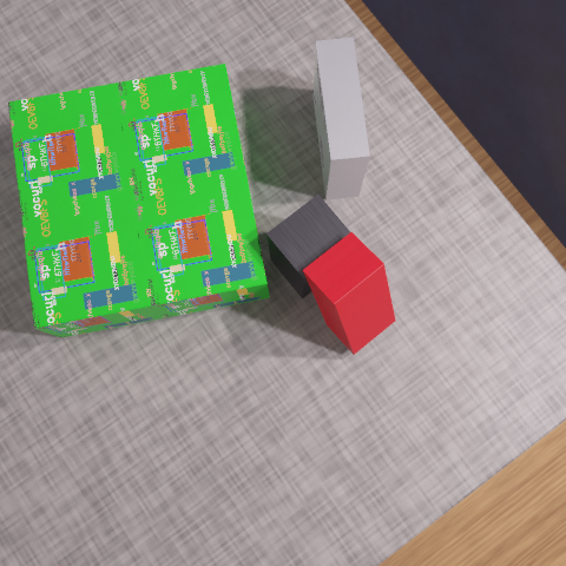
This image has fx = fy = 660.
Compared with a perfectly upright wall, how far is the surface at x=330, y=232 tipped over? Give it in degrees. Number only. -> 90
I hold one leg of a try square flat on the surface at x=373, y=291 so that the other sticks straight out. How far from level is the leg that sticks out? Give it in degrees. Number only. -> 20
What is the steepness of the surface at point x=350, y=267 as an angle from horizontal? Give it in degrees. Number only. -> 20
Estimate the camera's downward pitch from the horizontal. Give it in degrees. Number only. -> 78
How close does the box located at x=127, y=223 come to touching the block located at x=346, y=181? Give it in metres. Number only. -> 0.06
